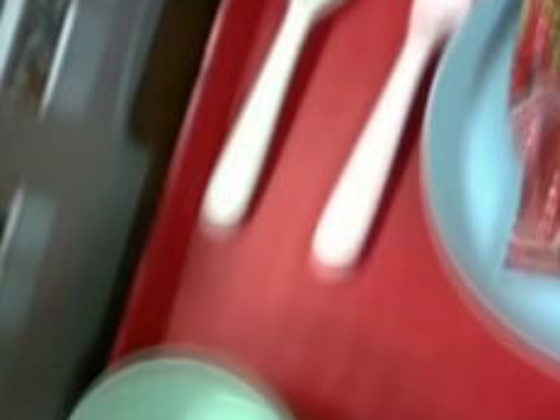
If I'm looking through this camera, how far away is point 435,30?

It's roughly 334 mm from the lens.

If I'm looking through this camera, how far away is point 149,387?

It's roughly 329 mm from the lens.

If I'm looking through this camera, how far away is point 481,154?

It's roughly 322 mm from the lens.

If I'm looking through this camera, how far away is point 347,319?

It's roughly 336 mm from the lens.

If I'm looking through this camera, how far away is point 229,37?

It's roughly 370 mm from the lens.

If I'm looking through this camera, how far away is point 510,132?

It's roughly 321 mm from the lens.

